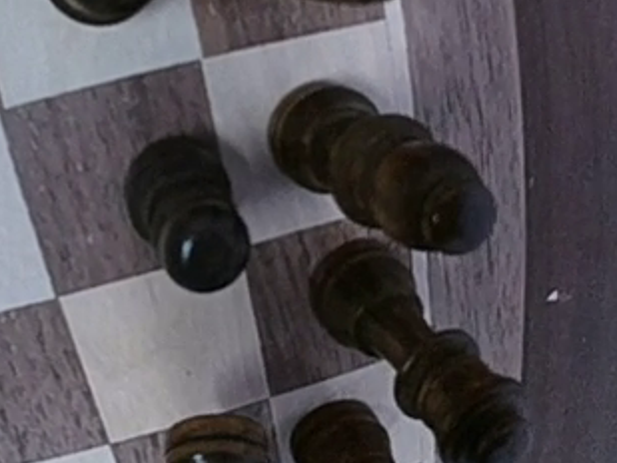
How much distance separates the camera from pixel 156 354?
0.358 ft

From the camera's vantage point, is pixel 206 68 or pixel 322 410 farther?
pixel 322 410

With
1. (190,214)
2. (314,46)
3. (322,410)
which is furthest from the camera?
(322,410)

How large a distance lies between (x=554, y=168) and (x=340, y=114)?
85 mm

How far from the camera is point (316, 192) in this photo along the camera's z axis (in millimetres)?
108

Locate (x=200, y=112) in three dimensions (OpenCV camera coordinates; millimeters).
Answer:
(-16, -17, 98)

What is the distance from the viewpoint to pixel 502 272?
12.9 centimetres

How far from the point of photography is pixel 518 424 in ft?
0.253

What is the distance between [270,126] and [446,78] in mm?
32

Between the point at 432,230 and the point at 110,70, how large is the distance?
51 millimetres

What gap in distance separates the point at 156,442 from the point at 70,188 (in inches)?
1.95

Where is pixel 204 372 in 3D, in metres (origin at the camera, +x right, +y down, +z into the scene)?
(-0.017, 0.024, 0.113)

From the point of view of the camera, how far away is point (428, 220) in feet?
0.230

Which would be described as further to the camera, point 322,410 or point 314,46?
point 322,410

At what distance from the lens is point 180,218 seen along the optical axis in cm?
7.7

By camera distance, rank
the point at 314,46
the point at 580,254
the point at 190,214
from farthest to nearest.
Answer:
the point at 580,254, the point at 314,46, the point at 190,214

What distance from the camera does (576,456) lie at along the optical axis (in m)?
0.203

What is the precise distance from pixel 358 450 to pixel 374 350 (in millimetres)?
25

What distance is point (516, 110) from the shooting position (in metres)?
0.117

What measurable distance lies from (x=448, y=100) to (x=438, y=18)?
0.014 m

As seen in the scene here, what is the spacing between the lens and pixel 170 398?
0.371ft

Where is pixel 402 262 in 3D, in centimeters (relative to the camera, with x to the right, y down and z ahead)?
(1.5, 0.5, 11.1)

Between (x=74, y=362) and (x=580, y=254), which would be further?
(x=580, y=254)
